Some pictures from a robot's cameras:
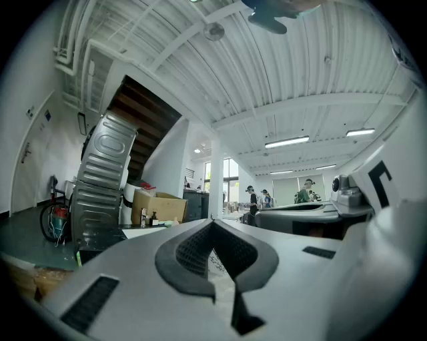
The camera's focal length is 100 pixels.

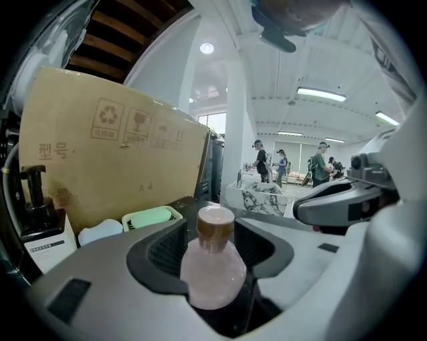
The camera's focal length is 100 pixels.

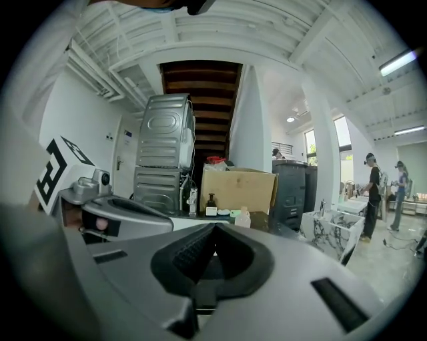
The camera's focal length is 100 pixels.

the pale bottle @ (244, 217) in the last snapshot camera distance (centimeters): 44
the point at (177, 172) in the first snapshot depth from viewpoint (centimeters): 166
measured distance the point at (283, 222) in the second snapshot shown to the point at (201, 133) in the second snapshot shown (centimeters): 41
